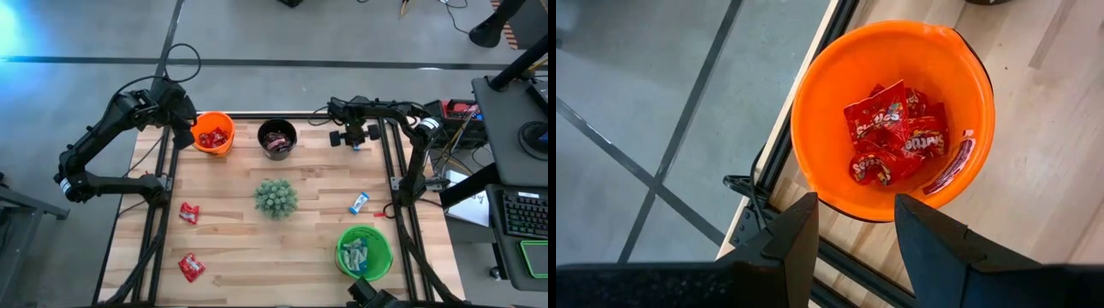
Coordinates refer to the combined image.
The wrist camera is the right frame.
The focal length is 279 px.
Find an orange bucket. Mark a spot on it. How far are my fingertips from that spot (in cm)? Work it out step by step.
Where the fingertips would meet: at (858, 205), depth: about 11.0 cm
Orange bucket: at (814, 128), depth: about 27.3 cm
Ahead = object depth - fingertip depth = 27.3 - 11.0 = 16.3 cm
Right of the fingertips: about -2.8 cm
Down from the fingertips: about -4.7 cm
Total distance = sqrt(ahead^2 + right^2 + down^2) = sqrt(16.3^2 + (-2.8)^2 + (-4.7)^2) = 17.2 cm
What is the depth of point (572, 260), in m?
1.870
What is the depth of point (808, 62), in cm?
39.5
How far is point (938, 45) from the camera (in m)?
0.222
